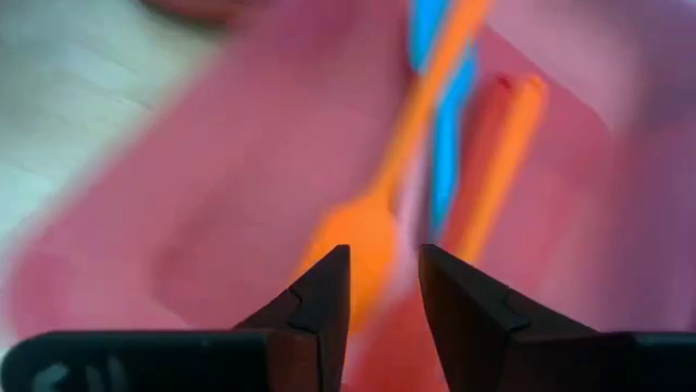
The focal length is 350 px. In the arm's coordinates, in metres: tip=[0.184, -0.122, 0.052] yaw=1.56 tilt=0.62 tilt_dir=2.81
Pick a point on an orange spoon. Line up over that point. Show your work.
Orange spoon: pixel (359, 224)
Going straight down, the gripper lands at: (339, 265)
Gap right in the image ~ 0.006 m
Gap up in the image ~ 0.017 m
Image right, in the arm's axes = (cos(yaw), sin(yaw)) = (cos(1.56), sin(1.56)) = (0.011, 1.000)
Image up, in the arm's axes = (-sin(yaw), cos(yaw)) = (-1.000, 0.011)
Move = gap right * image right + gap up * image up = 0.006 * (0.011, 1.000) + 0.017 * (-1.000, 0.011) = (-0.017, 0.006) m
Target = tip + move = (0.184, -0.122) + (-0.017, 0.006) = (0.167, -0.116) m
Length of the move = sqrt((-0.017)**2 + 0.006**2) = 0.018 m
Lined up to begin with (within 0.02 m)? 0.018 < 0.02, so yes
